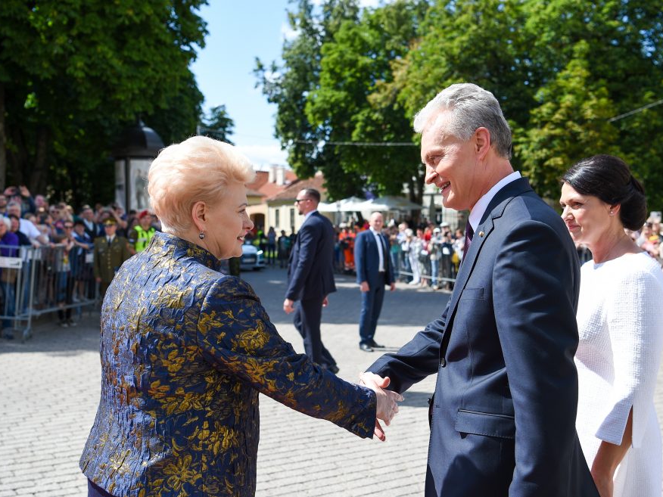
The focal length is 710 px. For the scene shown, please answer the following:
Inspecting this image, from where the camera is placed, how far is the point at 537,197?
224 cm

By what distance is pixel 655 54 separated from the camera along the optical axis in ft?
88.8

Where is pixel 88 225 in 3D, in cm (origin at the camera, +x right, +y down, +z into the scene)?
(-478, -45, 1405)

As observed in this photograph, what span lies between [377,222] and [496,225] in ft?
29.0

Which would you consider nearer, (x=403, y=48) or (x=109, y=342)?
(x=109, y=342)

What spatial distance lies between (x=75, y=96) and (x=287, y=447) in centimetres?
1839

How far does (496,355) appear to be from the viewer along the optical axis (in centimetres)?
214

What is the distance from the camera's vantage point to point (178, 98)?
2785 cm

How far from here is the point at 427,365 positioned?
9.59ft

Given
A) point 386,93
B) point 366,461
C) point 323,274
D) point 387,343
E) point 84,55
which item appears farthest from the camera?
point 386,93

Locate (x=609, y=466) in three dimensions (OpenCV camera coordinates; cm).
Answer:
(100, 78, 255)

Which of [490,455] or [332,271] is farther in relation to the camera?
[332,271]

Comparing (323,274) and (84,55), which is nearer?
(323,274)

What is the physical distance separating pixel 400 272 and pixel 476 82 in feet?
26.9

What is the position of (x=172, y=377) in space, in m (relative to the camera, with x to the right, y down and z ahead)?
(-0.48, 0.39, 2.15)

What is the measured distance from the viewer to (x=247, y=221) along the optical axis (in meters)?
2.49

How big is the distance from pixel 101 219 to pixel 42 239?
283cm

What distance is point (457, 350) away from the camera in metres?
2.22

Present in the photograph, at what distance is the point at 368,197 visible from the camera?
4293cm

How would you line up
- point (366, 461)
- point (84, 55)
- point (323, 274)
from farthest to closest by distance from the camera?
point (84, 55) → point (323, 274) → point (366, 461)

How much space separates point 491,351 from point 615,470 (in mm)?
915

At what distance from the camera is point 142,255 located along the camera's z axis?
237cm

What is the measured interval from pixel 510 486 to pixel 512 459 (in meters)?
0.12
